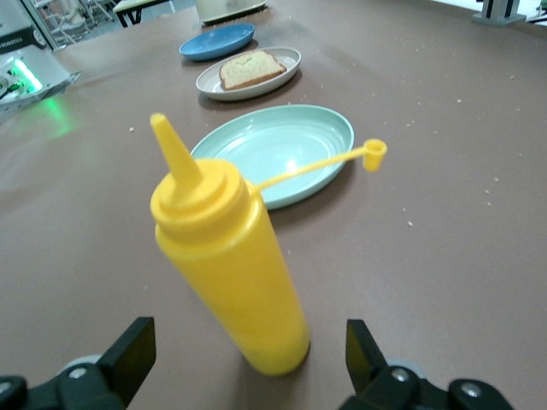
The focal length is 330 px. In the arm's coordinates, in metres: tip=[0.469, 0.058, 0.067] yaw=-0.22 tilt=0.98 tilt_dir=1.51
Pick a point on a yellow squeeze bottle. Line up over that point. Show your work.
Yellow squeeze bottle: pixel (226, 256)
Where the gripper would land: (253, 326)
Offset right in the picture ≈ 0.005 m, after correcting for the viewing angle (in raw pixels, the point is left of the landing spot)
Offset up in the picture ≈ 0.000 m
Picture right, in the arm's axes = (cos(yaw), sin(yaw)) = (cos(-0.22), sin(-0.22)) = (0.976, -0.218)
Picture up, in the arm's axes = (-sin(yaw), cos(yaw)) = (0.218, 0.976)
Move = offset right * picture right + offset up * picture up = 0.005 * (0.976, -0.218) + 0.000 * (0.218, 0.976) = (0.005, -0.001) m
Target = tip + move = (0.469, 0.058) + (0.005, -0.001) = (0.474, 0.057) m
Length of the move = sqrt(0.005^2 + (-0.001)^2) = 0.005 m
Lined up to begin with (within 0.02 m)? 0.005 < 0.02, so yes
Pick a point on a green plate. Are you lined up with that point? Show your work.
Green plate: pixel (273, 149)
Where the gripper would land: (253, 326)
Offset right in the picture ≈ -0.003 m
Offset up in the picture ≈ 0.272 m
Picture right, in the arm's axes = (cos(yaw), sin(yaw)) = (cos(-0.22), sin(-0.22)) = (0.976, -0.218)
Picture up, in the arm's axes = (-sin(yaw), cos(yaw)) = (0.218, 0.976)
Move = offset right * picture right + offset up * picture up = -0.003 * (0.976, -0.218) + 0.272 * (0.218, 0.976) = (0.056, 0.266) m
Target = tip + move = (0.469, 0.058) + (0.056, 0.266) = (0.525, 0.324) m
Length of the move = sqrt(0.056^2 + 0.266^2) = 0.272 m
Lined up (within 0.02 m)? 0.272 >= 0.02, so no
